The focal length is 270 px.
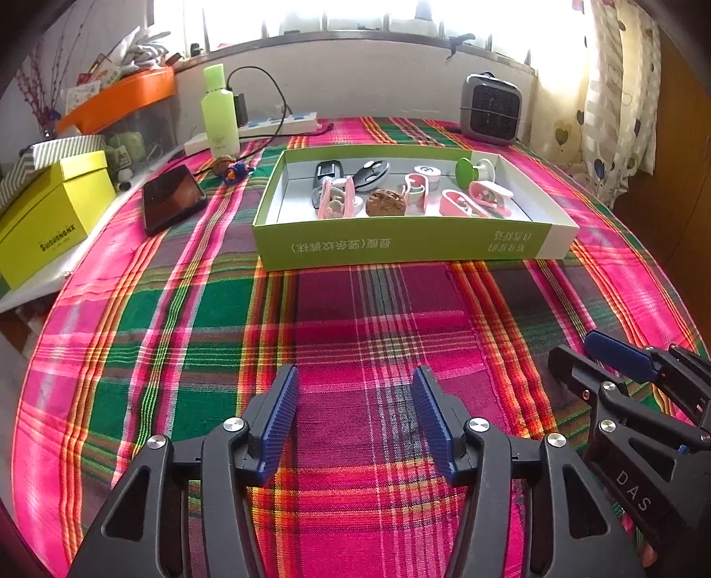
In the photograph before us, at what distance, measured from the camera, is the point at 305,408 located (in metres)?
0.116

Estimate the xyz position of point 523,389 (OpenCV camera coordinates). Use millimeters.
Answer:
(87, 45, 118)

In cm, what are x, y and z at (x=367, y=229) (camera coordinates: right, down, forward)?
(0.7, -4.1, 15.1)

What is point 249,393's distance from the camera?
4.72 inches

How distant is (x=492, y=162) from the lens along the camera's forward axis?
25.5 cm

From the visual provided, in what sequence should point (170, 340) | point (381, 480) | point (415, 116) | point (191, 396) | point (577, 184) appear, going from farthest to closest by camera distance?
point (415, 116), point (577, 184), point (170, 340), point (191, 396), point (381, 480)

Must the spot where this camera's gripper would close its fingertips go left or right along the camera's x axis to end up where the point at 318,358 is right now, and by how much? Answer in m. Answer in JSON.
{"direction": "left", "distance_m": 0.018}

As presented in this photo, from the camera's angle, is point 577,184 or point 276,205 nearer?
point 276,205

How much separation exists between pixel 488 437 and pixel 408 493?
0.048 meters

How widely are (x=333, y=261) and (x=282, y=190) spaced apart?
0.115 metres

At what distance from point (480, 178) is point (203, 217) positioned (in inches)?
10.87

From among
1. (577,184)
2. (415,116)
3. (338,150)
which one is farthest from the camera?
(415,116)

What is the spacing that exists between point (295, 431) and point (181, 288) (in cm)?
13.0

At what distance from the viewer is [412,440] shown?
0.106 m

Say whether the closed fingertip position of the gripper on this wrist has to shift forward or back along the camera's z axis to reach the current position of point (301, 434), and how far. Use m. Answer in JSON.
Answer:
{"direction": "back", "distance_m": 0.022}

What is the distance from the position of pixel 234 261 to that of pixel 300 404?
0.115 metres

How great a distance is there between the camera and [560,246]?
0.557 feet

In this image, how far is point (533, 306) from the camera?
15.3cm

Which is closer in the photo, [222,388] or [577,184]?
[222,388]

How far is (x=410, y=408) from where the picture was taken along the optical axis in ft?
0.380

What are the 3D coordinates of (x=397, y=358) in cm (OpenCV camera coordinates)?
(2.1, 2.8, 13.3)

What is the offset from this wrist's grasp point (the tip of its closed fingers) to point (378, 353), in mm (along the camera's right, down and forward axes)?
(12, -9, 4)

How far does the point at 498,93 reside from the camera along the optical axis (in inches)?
12.76

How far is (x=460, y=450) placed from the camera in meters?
0.066

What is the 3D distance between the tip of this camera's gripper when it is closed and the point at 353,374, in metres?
0.003

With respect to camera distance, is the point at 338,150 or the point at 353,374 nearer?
the point at 353,374

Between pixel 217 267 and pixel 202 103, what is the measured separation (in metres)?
0.285
